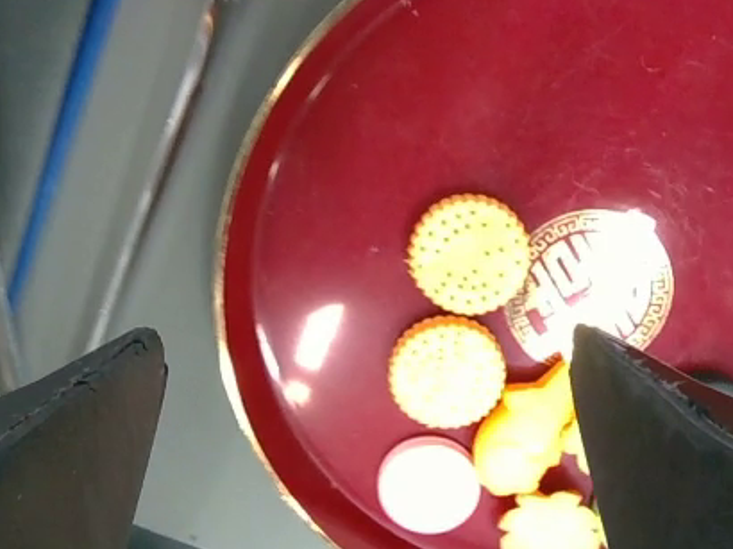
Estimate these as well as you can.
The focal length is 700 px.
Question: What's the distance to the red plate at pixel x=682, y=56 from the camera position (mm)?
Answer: 270 mm.

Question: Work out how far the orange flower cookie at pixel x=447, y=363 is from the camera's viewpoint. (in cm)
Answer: 28.7 cm.

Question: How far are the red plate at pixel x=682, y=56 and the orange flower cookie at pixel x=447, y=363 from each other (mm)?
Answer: 152 mm.

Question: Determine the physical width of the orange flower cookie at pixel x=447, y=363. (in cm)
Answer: 4.8 cm.

